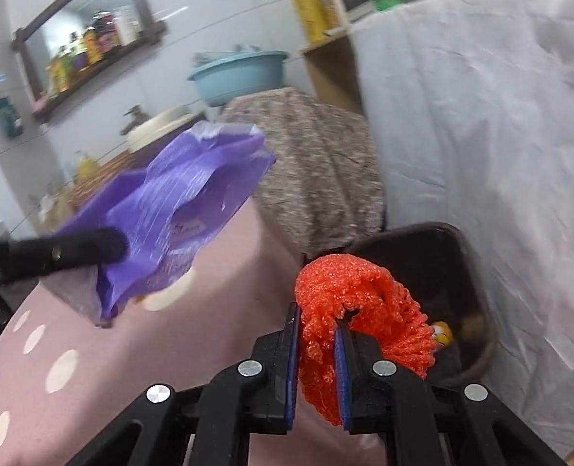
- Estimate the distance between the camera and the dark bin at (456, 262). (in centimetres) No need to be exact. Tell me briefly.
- Estimated at 42 cm.
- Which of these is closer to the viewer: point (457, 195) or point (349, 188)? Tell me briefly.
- Going with point (457, 195).
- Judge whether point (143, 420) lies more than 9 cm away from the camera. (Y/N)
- N
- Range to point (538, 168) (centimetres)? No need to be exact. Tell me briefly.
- Close to 22 cm.
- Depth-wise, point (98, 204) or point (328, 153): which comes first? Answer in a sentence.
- Point (98, 204) is closer to the camera.
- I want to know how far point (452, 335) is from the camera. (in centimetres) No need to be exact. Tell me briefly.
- Close to 50 cm.
